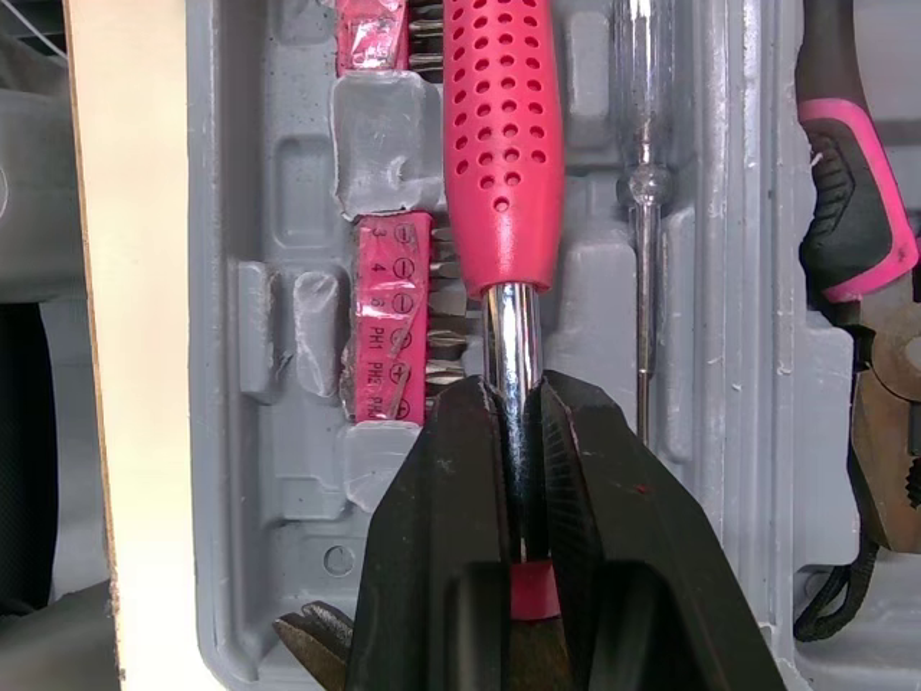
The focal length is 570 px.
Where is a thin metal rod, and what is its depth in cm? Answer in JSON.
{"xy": [510, 303], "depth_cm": 9.8}
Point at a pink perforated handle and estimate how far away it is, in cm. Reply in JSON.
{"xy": [504, 121], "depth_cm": 10.2}
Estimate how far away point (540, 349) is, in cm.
10.0
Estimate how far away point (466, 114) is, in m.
0.105
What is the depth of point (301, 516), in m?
0.135
